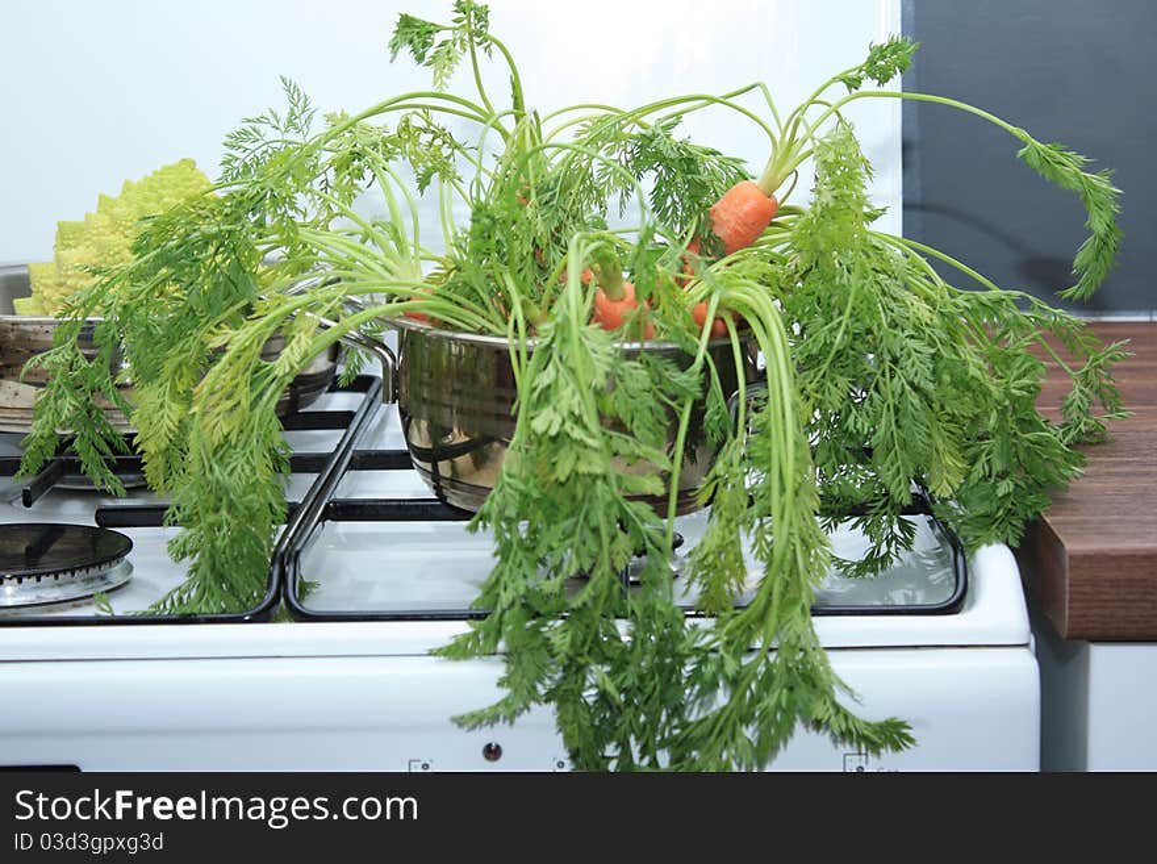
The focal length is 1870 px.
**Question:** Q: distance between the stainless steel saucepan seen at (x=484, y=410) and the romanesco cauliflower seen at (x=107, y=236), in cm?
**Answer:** 30.5

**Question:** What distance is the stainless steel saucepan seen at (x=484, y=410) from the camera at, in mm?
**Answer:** 763

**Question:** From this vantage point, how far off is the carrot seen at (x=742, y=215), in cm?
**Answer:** 81.6

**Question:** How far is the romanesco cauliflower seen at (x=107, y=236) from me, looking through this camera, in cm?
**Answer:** 96.8

